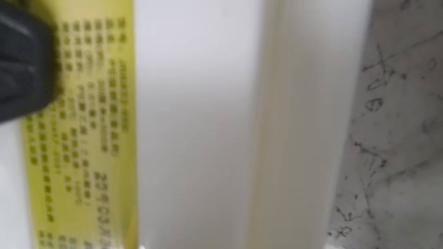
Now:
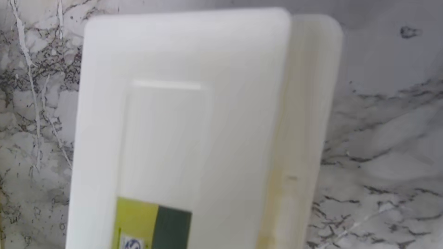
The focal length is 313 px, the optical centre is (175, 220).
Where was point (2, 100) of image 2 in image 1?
out of view
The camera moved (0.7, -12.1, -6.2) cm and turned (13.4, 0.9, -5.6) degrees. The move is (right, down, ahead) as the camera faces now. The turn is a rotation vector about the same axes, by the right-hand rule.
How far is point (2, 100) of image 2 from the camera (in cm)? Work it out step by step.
In image 1: out of view, so can't triangulate
Depth by eye ~ 29.3 cm
